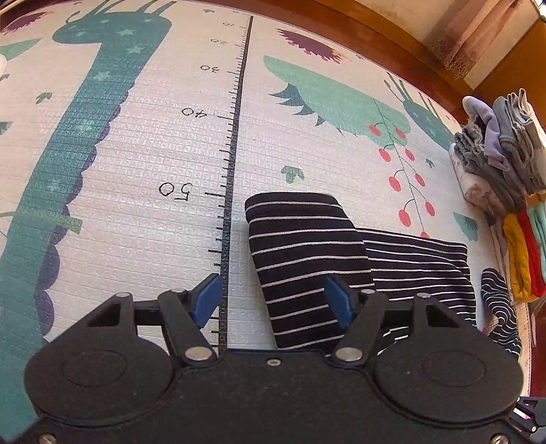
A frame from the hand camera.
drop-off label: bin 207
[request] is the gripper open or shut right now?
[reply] the gripper is open, with a gap between its blue-tipped fingers.
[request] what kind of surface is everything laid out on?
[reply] it's a pale mat printed with cartoon dinosaurs and a ruler scale.
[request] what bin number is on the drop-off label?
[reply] the label says bin 207.
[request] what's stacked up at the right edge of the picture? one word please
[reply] clothes
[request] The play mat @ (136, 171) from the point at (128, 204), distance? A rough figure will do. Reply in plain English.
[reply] Just about 33 mm.
